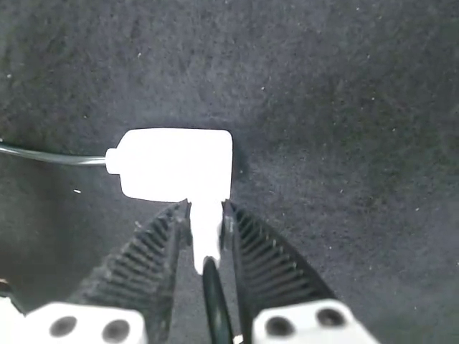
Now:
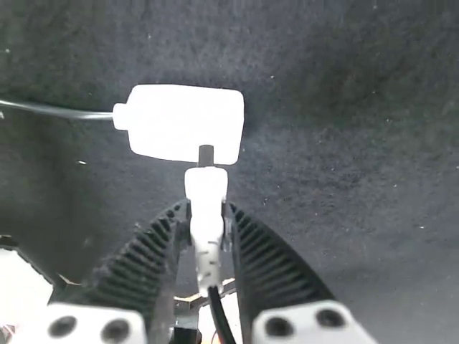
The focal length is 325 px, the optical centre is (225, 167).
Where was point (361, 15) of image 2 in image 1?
[344, 16]
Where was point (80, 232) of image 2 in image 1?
[76, 275]
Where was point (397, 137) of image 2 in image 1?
[407, 149]
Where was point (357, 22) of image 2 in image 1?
[341, 24]
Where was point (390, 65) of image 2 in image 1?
[384, 67]
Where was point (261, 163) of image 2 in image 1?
[261, 186]
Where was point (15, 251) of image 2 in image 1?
[9, 299]
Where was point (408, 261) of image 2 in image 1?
[449, 308]
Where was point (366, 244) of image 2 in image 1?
[396, 287]
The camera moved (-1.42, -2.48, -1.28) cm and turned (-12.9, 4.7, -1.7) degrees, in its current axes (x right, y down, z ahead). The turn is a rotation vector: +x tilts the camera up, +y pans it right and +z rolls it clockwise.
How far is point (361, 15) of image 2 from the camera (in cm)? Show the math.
Match in image 1: (344, 16)
Lens distortion: small
With the camera's turn undone = (344, 16) rotated by (12.9, -4.7, 1.7) degrees = (335, -75)
Parallax in y = -75 - 15 = -90 px
Pixels from centre = -75 - 167 = -242 px
Depth = (focal length * move down - pixels from centre * move ahead) / parallax = (325 * (-2.48) - (-242) * (-1.28)) / (-90) = (-806 - 309.76) / (-90) = -1115.76 / (-90) = 12.4 cm
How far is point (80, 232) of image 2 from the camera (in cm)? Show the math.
Match in image 1: (76, 275)
Lens distortion: small
With the camera's turn undone = (76, 275) rotated by (12.9, -4.7, 1.7) degrees = (48, 196)
Parallax in y = 196 - 232 = -36 px
Pixels from centre = 196 - 167 = 29 px
Depth = (focal length * move down - pixels from centre * move ahead) / parallax = (325 * (-2.48) - 29 * (-1.28)) / (-36) = (-806 - (-37.12)) / (-36) = -768.88 / (-36) = 21.4 cm
